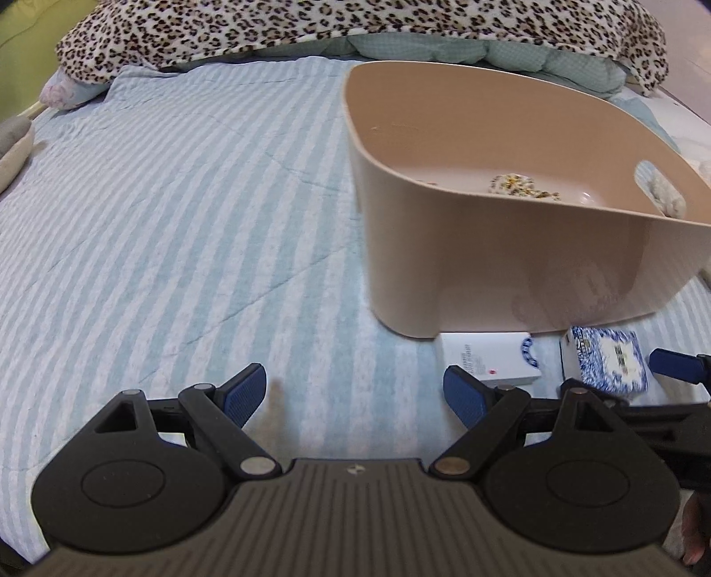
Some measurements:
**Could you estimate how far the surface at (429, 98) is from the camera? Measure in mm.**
241 mm

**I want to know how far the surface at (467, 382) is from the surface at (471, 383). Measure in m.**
0.003 m

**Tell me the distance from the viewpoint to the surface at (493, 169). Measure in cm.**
29.4 cm

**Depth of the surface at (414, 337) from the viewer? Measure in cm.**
19.2 cm

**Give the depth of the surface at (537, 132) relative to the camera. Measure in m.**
0.262 m

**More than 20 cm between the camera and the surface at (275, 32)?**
yes

